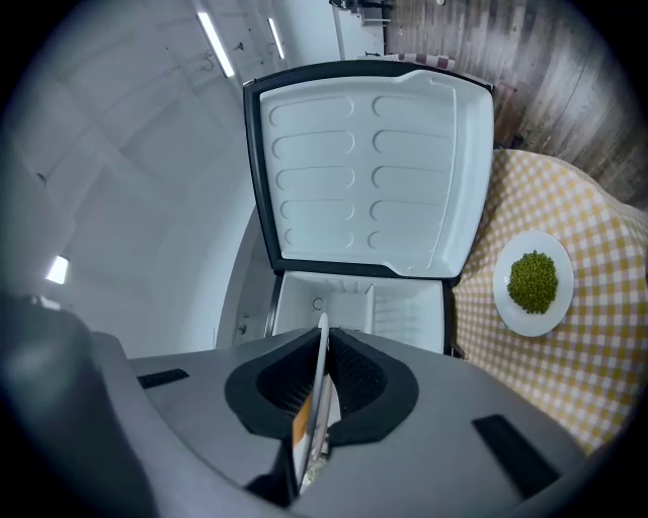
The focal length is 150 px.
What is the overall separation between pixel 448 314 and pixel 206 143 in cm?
365.4

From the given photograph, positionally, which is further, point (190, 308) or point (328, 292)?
point (190, 308)

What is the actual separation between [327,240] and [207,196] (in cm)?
256.7

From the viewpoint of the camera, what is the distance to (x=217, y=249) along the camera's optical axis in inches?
58.95

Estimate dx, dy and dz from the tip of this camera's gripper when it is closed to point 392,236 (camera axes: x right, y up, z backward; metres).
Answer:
(0.143, 0.094, -0.180)

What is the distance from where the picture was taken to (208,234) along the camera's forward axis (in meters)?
1.631

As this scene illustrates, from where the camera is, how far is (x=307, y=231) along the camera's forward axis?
316 mm

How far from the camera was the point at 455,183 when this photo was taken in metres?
0.205

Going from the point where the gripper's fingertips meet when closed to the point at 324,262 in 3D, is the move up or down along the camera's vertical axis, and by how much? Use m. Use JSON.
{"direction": "up", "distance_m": 0.041}

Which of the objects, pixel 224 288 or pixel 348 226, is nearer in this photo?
pixel 348 226

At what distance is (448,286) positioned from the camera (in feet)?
1.099

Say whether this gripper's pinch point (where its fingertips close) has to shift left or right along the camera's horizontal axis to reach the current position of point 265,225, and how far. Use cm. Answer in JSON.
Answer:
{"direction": "left", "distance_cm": 11.8}

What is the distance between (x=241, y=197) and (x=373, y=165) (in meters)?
1.955

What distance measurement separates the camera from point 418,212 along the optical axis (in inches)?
9.90

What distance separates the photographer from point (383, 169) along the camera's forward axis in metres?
0.228

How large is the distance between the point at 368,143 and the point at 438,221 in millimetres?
192

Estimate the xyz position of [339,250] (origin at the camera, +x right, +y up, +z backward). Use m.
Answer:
(0.034, 0.014, -0.325)

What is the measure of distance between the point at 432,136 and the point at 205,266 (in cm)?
199.7

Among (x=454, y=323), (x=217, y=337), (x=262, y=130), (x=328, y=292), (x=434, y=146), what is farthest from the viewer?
(x=217, y=337)

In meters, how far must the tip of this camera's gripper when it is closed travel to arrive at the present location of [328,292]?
0.483

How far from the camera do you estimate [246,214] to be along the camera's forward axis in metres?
1.571

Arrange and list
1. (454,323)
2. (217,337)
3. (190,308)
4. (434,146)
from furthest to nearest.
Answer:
(190,308)
(217,337)
(454,323)
(434,146)

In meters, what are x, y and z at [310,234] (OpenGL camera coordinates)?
(-0.029, 0.048, -0.318)

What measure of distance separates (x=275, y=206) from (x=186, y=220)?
251.8 centimetres

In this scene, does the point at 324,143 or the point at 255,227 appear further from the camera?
the point at 255,227

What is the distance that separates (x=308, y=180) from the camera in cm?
26.2

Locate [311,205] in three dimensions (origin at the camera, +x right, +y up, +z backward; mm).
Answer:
(-24, 99, -286)
